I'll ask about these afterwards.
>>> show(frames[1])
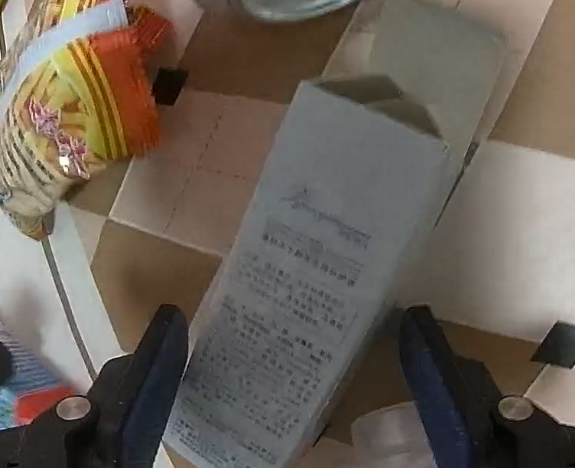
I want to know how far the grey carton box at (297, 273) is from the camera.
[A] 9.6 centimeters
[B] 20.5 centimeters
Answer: [A]
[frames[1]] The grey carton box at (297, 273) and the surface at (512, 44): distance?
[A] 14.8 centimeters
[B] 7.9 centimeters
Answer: [B]
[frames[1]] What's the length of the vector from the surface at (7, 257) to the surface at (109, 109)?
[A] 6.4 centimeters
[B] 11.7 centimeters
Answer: [B]
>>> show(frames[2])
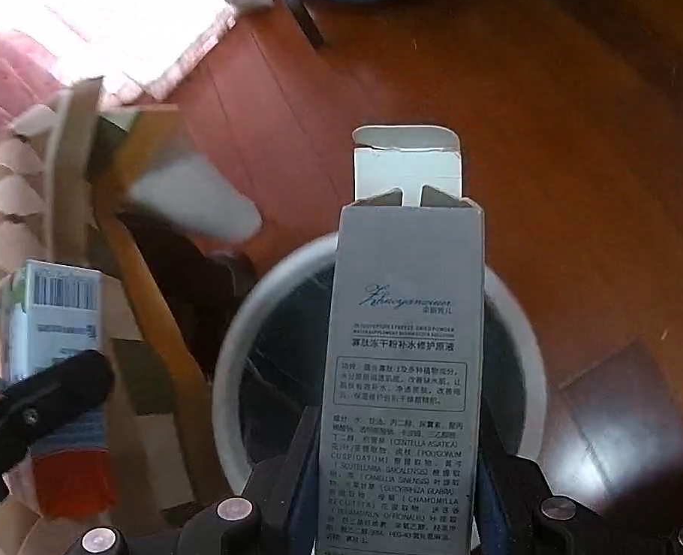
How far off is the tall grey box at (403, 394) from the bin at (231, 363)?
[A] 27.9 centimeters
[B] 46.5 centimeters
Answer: [A]
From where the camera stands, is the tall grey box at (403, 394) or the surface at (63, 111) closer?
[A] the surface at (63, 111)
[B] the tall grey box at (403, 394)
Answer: [B]
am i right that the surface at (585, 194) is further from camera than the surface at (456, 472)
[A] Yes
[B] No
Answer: [A]
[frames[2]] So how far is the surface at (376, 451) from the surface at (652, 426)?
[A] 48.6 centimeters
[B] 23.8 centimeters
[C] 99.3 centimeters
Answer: [A]
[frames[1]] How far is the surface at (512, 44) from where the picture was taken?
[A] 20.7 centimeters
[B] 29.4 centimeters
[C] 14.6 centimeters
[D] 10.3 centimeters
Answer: [D]
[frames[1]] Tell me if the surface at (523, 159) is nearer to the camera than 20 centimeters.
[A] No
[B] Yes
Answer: [B]
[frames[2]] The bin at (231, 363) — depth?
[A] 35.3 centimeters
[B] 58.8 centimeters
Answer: [A]
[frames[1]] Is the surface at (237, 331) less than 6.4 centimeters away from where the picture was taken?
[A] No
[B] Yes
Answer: [A]
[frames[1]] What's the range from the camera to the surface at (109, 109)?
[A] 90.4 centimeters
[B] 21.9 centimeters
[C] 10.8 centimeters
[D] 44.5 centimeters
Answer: [C]
